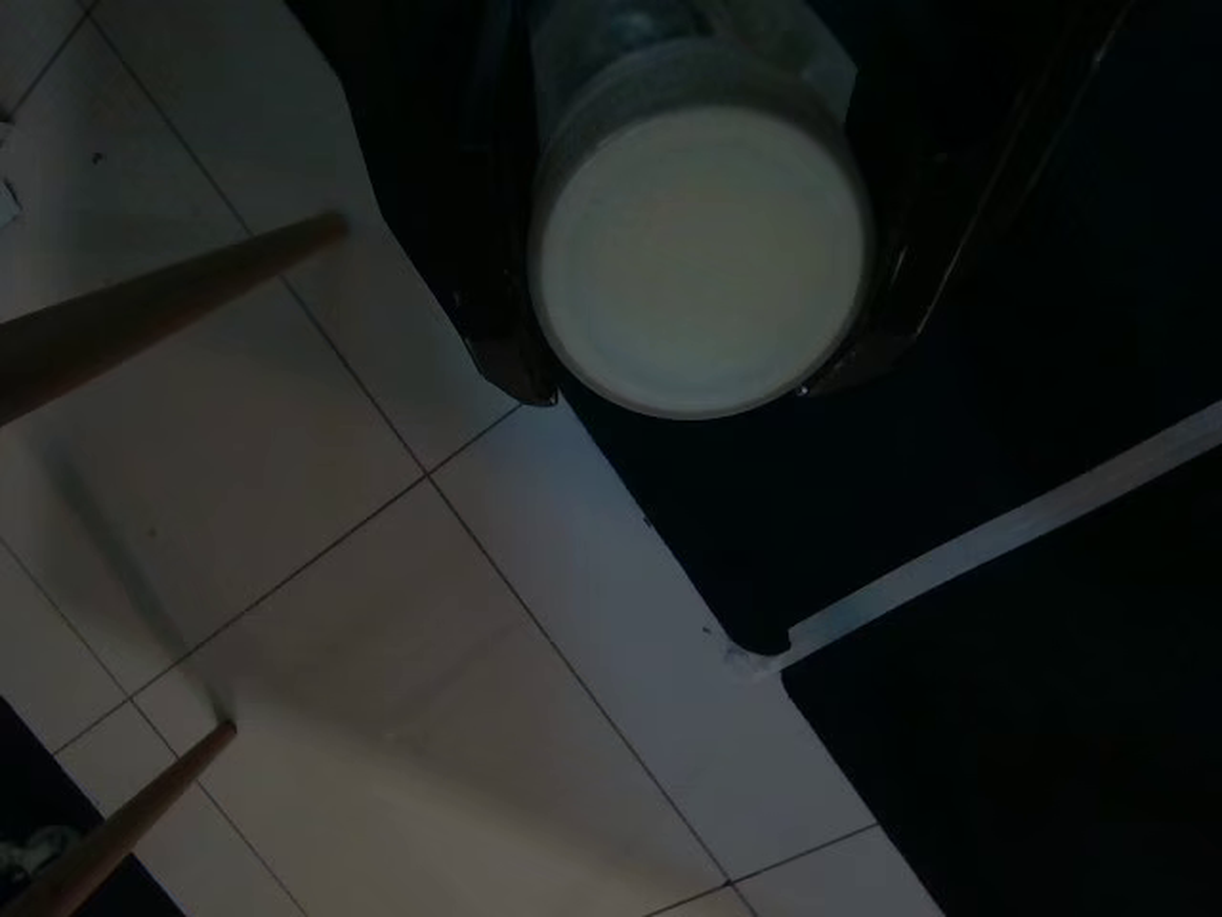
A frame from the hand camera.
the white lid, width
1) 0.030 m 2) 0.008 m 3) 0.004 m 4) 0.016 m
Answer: 1
